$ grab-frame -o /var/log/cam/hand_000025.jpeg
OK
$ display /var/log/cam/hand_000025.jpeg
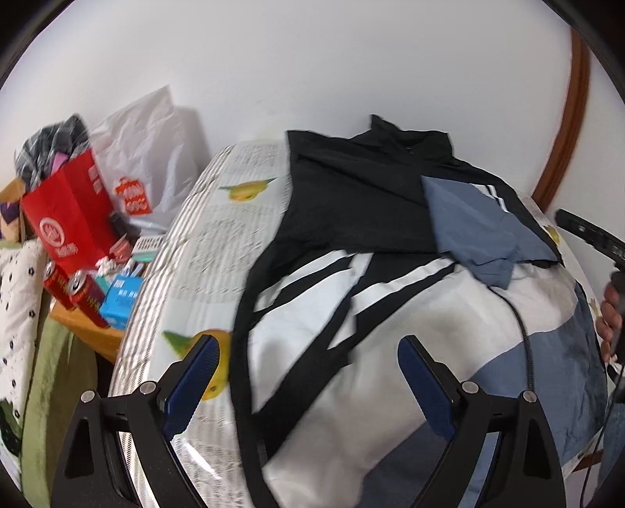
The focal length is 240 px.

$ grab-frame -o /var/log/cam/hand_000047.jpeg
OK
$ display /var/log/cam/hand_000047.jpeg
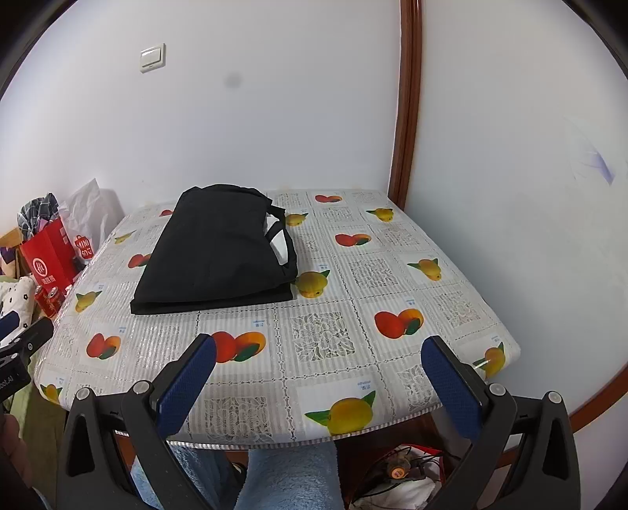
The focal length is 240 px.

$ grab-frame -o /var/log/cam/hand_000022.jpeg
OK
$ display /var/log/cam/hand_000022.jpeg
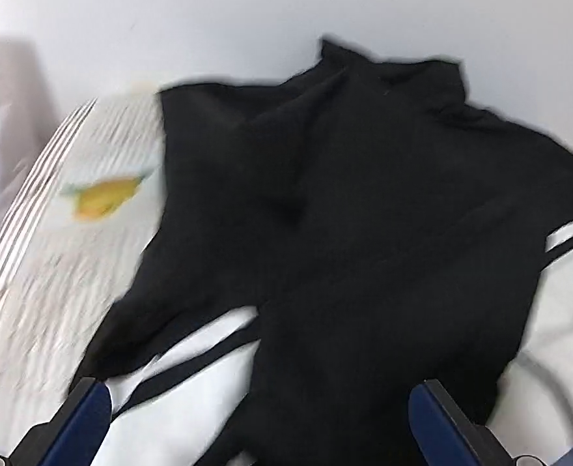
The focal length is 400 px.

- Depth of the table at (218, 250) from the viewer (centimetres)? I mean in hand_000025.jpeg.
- 23.8 cm
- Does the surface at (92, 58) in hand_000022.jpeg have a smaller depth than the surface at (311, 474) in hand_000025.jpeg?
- Nope
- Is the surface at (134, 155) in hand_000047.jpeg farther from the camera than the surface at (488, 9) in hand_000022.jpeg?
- Yep
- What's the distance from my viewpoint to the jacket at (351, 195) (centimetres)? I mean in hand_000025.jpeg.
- 30.0 cm
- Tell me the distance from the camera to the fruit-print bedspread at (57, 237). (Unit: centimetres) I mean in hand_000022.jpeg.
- 27.0 cm
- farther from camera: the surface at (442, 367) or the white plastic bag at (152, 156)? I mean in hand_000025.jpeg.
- The white plastic bag at (152, 156)
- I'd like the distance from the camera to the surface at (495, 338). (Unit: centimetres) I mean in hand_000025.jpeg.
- 16.0 cm
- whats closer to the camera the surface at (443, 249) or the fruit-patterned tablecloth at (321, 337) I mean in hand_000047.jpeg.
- The fruit-patterned tablecloth at (321, 337)
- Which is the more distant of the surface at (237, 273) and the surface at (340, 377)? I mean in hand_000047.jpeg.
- The surface at (237, 273)
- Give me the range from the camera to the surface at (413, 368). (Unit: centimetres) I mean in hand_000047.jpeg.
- 29.9 cm
